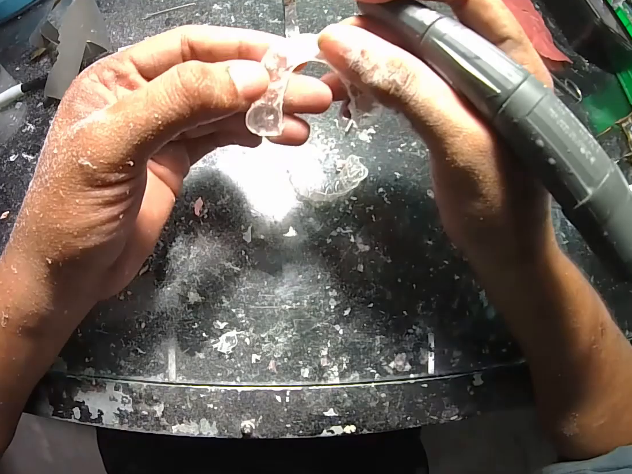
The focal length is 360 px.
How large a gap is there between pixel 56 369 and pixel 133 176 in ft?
0.526

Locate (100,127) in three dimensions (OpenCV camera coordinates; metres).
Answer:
(-0.063, -0.035, 0.088)

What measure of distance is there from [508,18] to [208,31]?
0.116 m

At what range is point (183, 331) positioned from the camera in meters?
0.186

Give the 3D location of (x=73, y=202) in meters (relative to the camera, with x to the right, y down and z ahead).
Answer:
(-0.076, -0.013, 0.093)

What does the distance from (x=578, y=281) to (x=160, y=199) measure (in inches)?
8.23

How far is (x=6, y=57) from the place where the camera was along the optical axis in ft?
0.710

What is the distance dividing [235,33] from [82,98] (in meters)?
0.064

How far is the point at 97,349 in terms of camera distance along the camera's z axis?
0.573ft

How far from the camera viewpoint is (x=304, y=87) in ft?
0.402

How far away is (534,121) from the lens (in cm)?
9.2

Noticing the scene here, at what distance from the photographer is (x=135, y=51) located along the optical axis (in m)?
0.115

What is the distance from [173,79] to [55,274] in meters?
0.082

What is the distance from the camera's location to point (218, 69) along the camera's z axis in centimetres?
10.4

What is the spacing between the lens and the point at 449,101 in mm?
109

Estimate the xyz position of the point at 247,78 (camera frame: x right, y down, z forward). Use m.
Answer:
(-0.022, -0.054, 0.110)

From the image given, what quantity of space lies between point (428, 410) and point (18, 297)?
9.18 inches

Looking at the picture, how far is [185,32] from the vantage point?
118 mm
